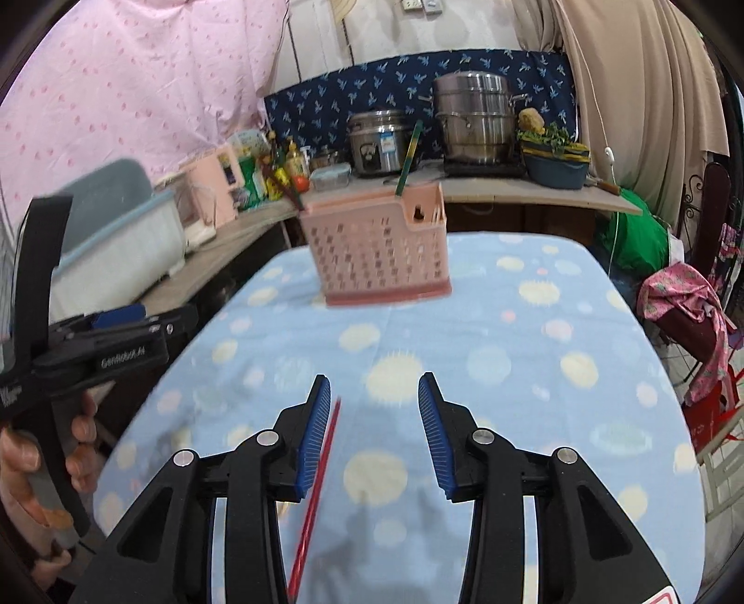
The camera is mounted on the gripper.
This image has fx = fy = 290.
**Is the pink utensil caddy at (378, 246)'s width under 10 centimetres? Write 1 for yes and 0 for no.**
0

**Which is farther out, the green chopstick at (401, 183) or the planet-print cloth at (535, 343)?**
The green chopstick.

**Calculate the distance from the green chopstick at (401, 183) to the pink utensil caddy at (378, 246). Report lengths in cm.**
About 9.2 centimetres.

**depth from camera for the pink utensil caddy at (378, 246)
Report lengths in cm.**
About 36.0 centimetres.

